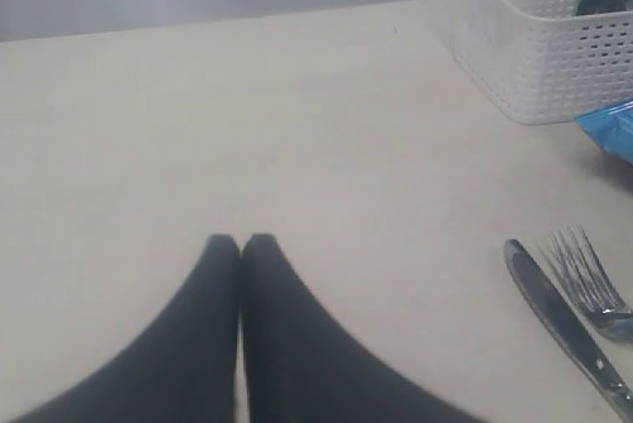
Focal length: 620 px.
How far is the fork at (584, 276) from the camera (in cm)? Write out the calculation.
Actual size ≈ 7.6 cm
Opposite edges: (554, 232), (629, 341)
Size in pixels = √((629 - 554)² + (341 - 232)²) = 132 px
Depth = focal length × actual size / size in pixels = 620 × 7.6 / 132 = 35.7 cm
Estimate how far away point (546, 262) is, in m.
0.357
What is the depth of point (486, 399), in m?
0.293
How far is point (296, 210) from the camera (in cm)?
41.2
